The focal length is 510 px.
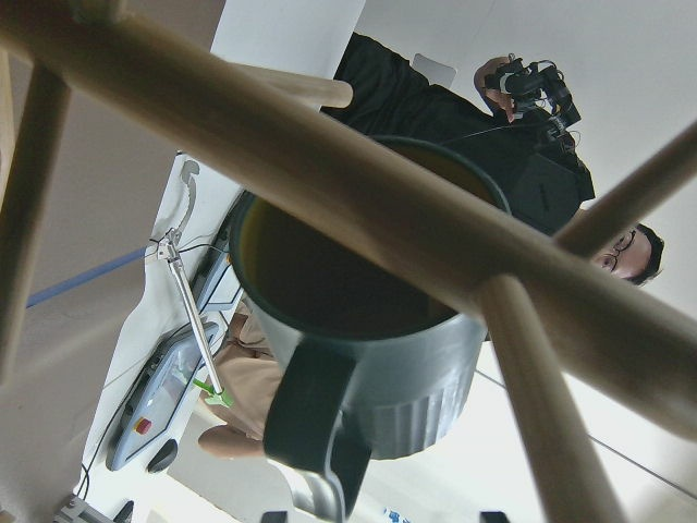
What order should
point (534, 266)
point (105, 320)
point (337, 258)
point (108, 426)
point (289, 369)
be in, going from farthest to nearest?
1. point (108, 426)
2. point (105, 320)
3. point (337, 258)
4. point (289, 369)
5. point (534, 266)

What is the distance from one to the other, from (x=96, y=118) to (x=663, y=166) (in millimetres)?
325

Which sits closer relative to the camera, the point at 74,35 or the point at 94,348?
the point at 74,35

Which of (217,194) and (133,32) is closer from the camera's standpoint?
(133,32)

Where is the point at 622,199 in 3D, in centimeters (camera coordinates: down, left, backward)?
(-1.4, -6.1, -11.3)

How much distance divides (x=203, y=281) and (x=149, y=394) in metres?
0.240

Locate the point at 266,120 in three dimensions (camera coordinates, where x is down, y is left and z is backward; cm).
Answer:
(-3.3, 1.9, -11.7)

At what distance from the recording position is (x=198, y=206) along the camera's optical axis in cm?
79.0

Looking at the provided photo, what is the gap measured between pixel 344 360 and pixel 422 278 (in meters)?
0.036

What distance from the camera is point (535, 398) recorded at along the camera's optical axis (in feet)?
0.271

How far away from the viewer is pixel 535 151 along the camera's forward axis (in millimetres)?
953

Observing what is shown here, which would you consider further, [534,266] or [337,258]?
[337,258]

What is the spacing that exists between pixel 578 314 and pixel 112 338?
1.633 ft

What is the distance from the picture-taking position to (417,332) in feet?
0.443

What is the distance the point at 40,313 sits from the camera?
1.243 feet

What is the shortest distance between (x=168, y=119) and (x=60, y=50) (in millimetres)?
31

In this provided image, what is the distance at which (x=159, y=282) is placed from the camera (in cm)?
81.0

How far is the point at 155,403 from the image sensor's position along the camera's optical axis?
100.0 cm

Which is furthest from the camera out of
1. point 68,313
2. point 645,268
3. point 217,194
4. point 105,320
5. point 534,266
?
point 645,268

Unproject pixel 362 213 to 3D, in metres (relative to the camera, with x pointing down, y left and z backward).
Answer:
(-0.012, -0.003, -0.116)

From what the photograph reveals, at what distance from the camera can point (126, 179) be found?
1.291 ft

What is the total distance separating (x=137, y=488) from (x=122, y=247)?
3.823 feet

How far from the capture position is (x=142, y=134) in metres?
0.382
